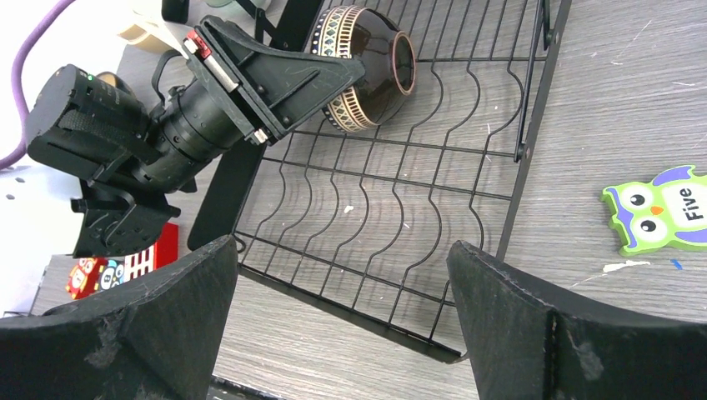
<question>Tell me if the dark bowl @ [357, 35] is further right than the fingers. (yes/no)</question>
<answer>Yes.</answer>
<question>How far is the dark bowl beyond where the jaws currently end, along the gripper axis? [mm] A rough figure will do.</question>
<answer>204</answer>
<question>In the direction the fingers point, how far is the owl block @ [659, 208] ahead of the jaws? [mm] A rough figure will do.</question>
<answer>68</answer>
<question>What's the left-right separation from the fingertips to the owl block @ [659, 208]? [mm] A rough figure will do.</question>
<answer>right by 210</answer>
